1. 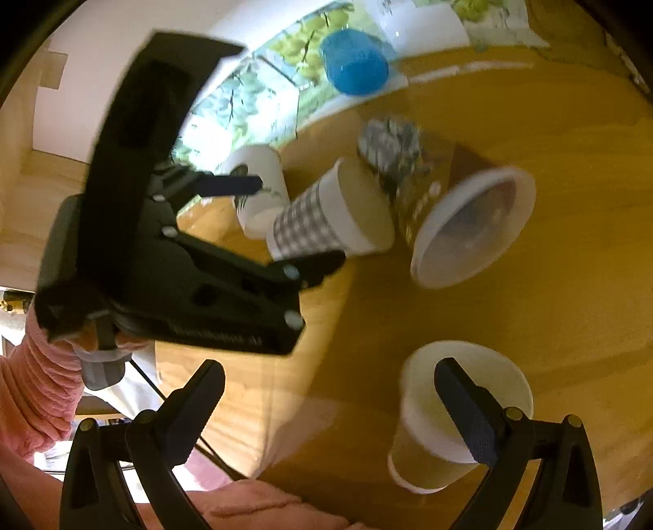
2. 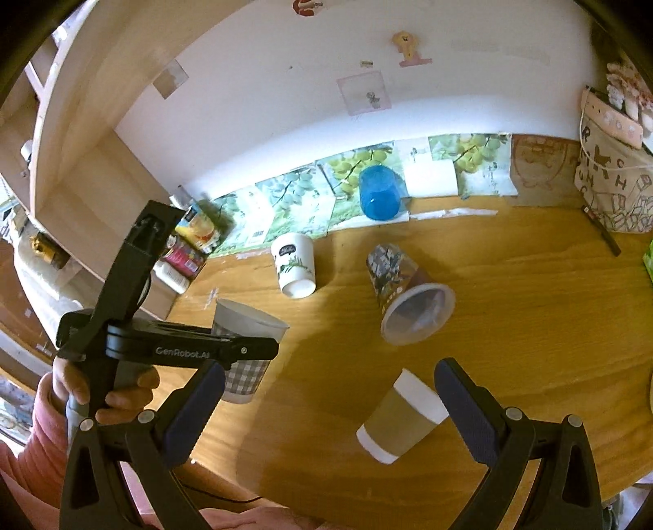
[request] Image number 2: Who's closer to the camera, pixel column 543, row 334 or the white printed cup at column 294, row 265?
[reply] pixel column 543, row 334
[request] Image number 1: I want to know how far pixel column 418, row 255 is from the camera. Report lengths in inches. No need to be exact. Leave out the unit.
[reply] 4
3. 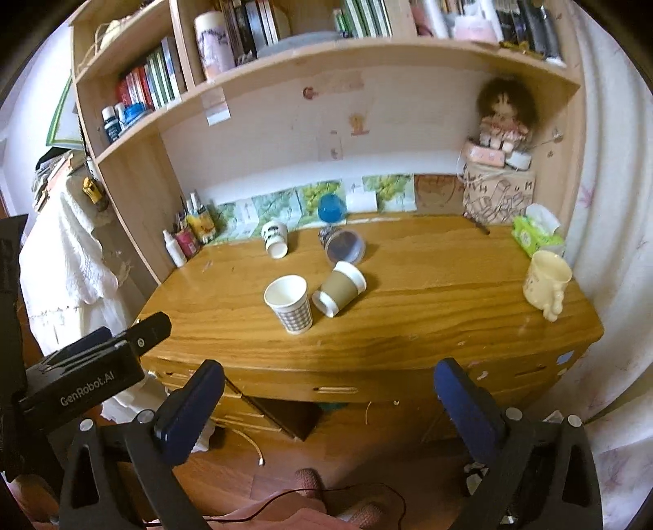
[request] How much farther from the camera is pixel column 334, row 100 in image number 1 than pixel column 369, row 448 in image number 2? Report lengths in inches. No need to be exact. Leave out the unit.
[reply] 2
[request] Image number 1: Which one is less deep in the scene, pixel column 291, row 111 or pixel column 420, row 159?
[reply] pixel column 420, row 159
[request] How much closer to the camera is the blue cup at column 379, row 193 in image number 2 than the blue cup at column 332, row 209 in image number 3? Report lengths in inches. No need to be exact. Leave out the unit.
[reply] 12
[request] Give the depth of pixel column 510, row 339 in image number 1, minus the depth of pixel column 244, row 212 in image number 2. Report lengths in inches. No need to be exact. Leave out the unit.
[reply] -17
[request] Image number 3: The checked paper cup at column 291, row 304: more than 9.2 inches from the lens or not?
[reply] Yes.
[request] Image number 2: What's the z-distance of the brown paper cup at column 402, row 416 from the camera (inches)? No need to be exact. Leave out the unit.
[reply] 8
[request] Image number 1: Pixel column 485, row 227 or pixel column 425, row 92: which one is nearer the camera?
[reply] pixel column 485, row 227
